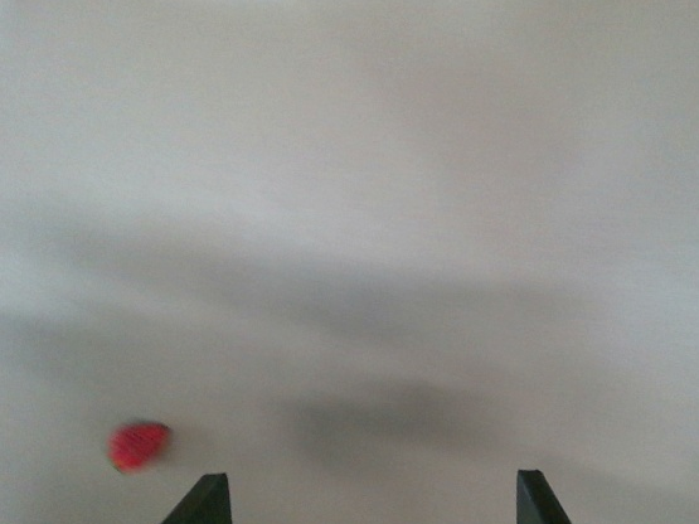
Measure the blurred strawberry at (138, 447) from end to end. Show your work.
Physical span ~ 4.3 cm
Endpoints: (107, 447), (169, 447)
Span in the image = 169 - 107 = 62 px
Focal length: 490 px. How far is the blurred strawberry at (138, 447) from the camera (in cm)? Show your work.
Depth = focal length * physical span / span in the image = 490 * 4.3 / 62 = 34.0 cm
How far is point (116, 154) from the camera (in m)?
0.354
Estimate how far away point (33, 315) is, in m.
0.382
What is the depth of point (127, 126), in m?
0.351
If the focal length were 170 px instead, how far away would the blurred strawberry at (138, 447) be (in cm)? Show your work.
Depth = focal length * physical span / span in the image = 170 * 4.3 / 62 = 11.8 cm
